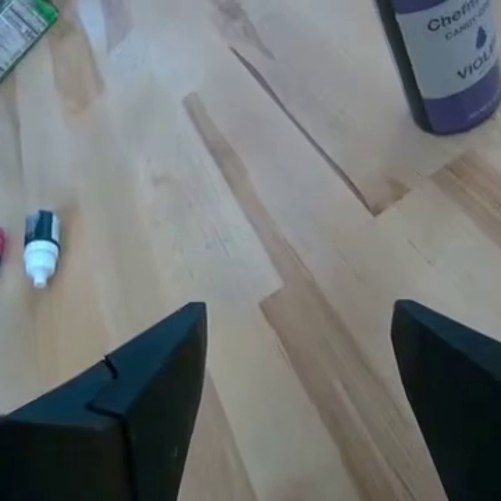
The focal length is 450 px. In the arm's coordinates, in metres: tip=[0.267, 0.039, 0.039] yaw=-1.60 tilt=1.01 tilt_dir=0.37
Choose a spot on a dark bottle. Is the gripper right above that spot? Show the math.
Dark bottle: at (447, 60)
Going straight down, the gripper lands at: (381, 375)
Error right in the picture ≈ 0.045 m
Error up in the picture ≈ 0.087 m
Picture right, in the arm's axes = (cos(yaw), sin(yaw)) = (cos(-1.60), sin(-1.60)) = (-0.029, -1.000)
Picture up, in the arm's axes = (-sin(yaw), cos(yaw)) = (1.000, -0.029)
Move = error right × picture right + error up × picture up = 0.045 × (-0.029, -1.000) + 0.087 × (1.000, -0.029) = (0.086, -0.048) m
Goal = tip + move = (0.267, 0.039) + (0.086, -0.048) = (0.353, -0.009) m
Distance to move = √(0.086² + (-0.048)²) = 0.098 m
Lined up (within 0.02 m)? 0.098 ≥ 0.02, so no
